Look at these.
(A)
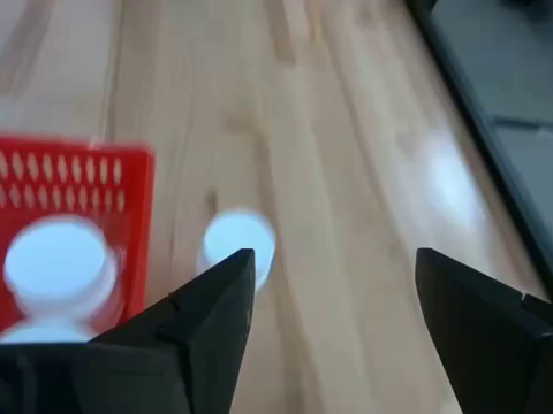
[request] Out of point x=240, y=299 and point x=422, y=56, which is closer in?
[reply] point x=240, y=299
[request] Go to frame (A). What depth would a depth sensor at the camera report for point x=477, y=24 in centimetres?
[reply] 252.0
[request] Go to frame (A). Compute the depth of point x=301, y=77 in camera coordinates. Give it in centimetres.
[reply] 37.8
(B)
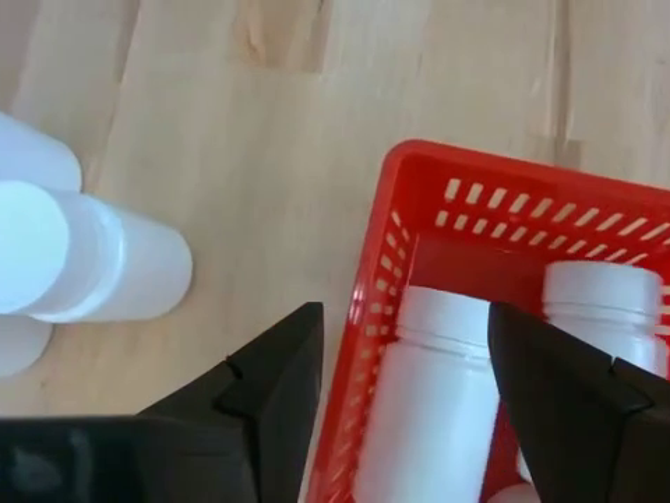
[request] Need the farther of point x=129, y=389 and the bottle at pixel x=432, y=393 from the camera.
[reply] point x=129, y=389
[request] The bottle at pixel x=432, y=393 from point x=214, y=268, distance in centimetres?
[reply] 10.2
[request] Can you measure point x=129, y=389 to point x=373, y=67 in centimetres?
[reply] 16.5
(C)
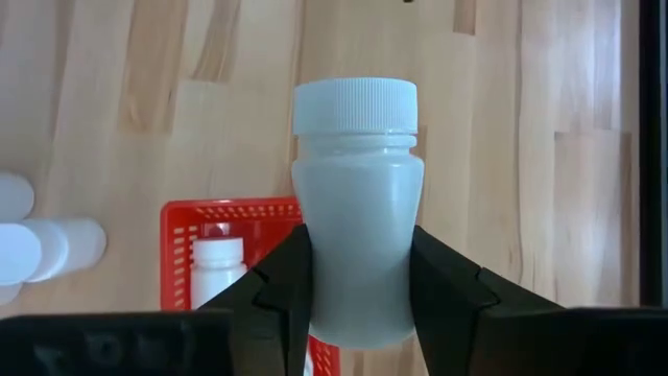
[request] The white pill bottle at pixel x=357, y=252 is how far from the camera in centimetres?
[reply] 8.8
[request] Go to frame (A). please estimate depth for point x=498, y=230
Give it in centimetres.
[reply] 33.5
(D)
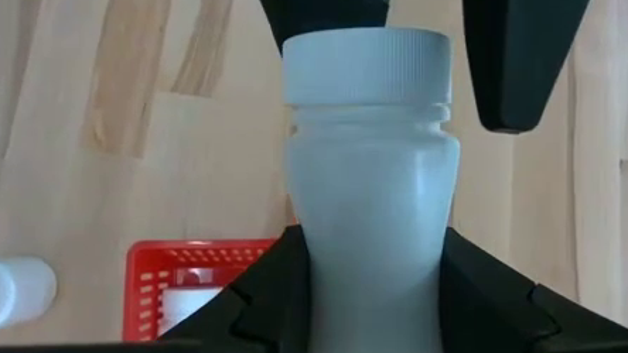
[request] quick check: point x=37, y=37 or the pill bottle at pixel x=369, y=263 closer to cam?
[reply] pill bottle at pixel x=369, y=263
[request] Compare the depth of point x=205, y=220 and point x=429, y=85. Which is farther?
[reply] point x=205, y=220
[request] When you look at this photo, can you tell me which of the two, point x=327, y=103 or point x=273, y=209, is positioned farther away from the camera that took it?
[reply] point x=273, y=209
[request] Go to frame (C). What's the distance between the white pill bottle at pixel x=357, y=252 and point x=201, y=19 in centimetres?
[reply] 28.3
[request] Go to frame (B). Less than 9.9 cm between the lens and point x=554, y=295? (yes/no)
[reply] No
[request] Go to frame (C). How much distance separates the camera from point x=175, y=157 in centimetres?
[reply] 27.9
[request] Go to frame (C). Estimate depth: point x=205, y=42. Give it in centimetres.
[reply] 28.9
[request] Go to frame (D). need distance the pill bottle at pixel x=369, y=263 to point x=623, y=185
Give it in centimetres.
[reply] 34.3
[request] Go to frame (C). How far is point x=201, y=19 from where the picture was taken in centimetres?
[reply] 29.0
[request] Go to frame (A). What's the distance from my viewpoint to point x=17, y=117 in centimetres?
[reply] 27.8
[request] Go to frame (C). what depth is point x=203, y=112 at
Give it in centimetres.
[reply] 28.4
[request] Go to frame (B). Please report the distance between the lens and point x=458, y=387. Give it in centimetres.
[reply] 13.2
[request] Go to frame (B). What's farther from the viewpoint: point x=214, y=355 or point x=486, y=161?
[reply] point x=214, y=355
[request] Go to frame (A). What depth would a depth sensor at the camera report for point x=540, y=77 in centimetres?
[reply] 235.2
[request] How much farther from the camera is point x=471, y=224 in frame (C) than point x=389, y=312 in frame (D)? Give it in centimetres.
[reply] 22.3
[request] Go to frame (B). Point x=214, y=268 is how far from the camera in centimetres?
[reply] 18.9
